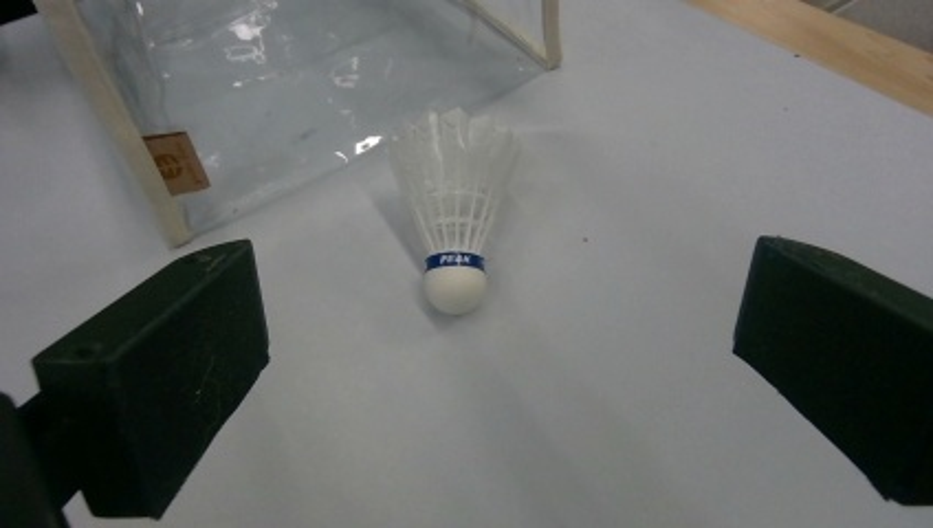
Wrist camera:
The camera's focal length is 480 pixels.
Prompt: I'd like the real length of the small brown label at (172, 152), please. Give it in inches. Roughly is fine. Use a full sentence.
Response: Measured end to end, the small brown label at (172, 152) is approximately 1 inch.

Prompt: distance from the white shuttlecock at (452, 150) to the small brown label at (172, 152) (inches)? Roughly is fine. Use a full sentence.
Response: distance from the white shuttlecock at (452, 150) to the small brown label at (172, 152) is roughly 5 inches

